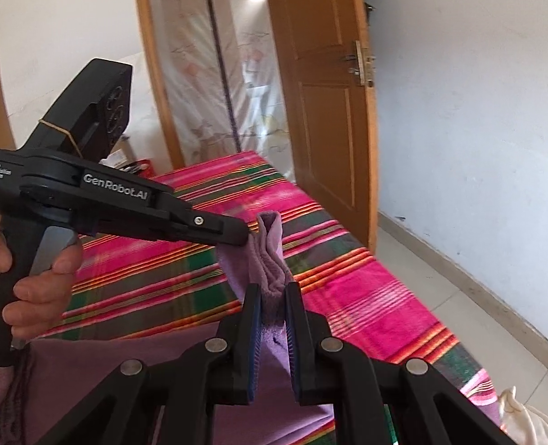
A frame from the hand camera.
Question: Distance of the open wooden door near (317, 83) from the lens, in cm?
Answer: approximately 122.9 centimeters

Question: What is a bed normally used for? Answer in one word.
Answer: Sleeping

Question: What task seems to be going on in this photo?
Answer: Someone seems to be handling or folding a purple piece of cloth on a bed using hand-held grippers.

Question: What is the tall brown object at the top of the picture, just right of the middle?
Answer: It is an open wooden door.

